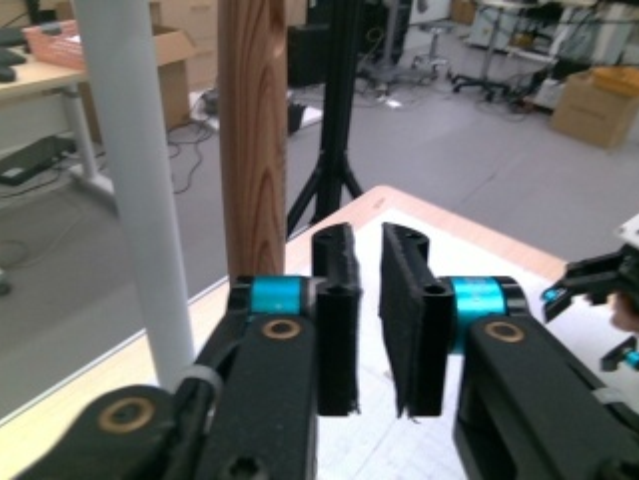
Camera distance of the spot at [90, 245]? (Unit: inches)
62.7 inches

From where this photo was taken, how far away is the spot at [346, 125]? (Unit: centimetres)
155.8 centimetres

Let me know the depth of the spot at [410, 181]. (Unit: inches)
87.6 inches

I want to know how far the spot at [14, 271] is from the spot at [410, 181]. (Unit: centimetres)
173.1 centimetres

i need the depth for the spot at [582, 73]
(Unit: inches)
111.1 inches

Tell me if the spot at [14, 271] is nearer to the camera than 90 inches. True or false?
True

